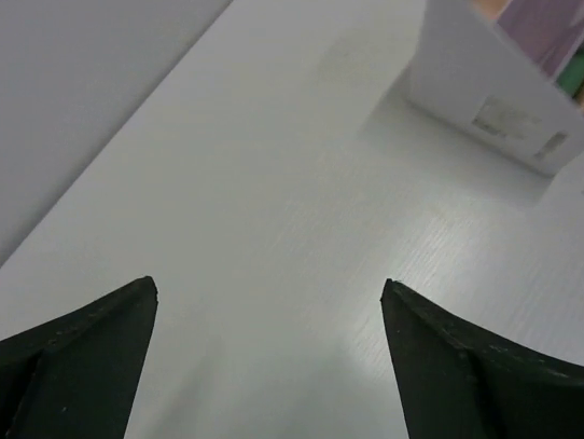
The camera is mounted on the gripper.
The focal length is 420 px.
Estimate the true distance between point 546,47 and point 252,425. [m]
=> 0.354
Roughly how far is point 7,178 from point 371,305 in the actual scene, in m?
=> 0.315
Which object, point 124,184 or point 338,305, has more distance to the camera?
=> point 124,184
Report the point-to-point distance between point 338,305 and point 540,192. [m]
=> 0.193
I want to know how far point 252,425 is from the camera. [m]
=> 0.307
